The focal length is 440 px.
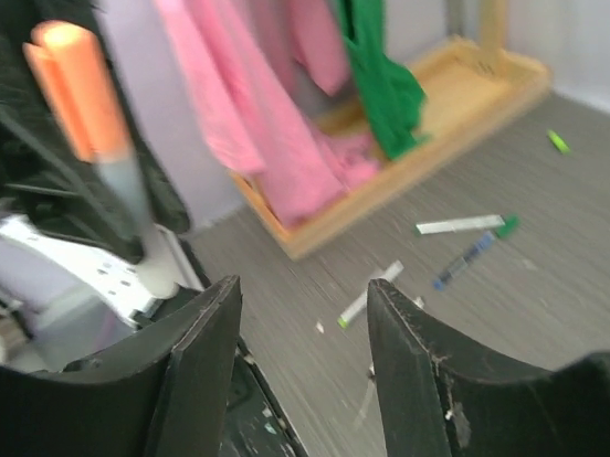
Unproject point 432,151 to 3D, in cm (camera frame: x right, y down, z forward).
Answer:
(21.1, -12.7, 71.8)

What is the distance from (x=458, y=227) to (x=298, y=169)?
25.4 centimetres

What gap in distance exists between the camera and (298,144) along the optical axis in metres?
0.60

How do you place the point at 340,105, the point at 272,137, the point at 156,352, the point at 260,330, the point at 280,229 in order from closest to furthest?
the point at 156,352 → the point at 272,137 → the point at 260,330 → the point at 280,229 → the point at 340,105

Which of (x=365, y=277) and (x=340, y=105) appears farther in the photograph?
(x=340, y=105)

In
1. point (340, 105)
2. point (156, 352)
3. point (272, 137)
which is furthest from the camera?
point (340, 105)

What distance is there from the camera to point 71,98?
0.15 m

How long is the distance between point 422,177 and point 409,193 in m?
0.04

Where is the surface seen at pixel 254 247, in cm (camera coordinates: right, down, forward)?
(-8.6, 3.3, 74.1)

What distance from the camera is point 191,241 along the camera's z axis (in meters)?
0.80

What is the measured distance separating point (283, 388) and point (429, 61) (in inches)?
28.03

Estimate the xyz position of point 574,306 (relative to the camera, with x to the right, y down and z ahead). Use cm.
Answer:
(32.9, 9.5, 52.2)

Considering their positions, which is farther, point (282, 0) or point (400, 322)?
point (282, 0)

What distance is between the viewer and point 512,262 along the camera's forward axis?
23.04 inches

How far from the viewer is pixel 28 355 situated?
0.73 m

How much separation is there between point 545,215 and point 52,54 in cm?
64.5

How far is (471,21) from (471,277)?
23.16 inches

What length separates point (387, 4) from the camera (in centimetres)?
81.8

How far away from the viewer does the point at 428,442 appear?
0.07 metres

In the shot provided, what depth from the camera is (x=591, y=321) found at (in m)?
0.50

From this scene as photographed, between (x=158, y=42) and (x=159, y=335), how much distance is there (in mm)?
662

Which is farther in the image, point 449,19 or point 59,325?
point 449,19

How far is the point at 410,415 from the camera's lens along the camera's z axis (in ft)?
0.28
